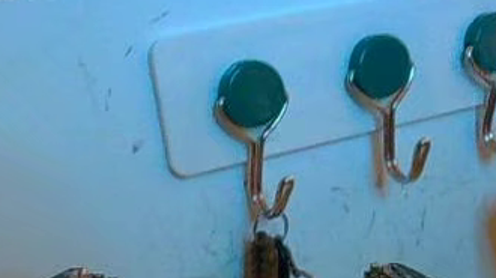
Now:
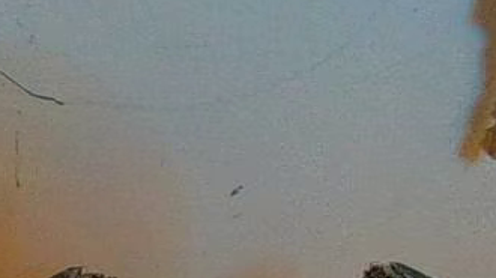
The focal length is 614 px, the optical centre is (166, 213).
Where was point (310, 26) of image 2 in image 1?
out of view
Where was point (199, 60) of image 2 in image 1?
out of view
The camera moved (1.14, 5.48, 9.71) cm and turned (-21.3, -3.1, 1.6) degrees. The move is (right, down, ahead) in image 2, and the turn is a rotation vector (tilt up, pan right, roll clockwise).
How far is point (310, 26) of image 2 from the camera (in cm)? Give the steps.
Match in image 1: out of view, so can't triangulate
Estimated depth ~ 12.4 cm
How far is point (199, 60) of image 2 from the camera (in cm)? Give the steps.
Match in image 1: out of view, so can't triangulate
Estimated depth ~ 12.2 cm
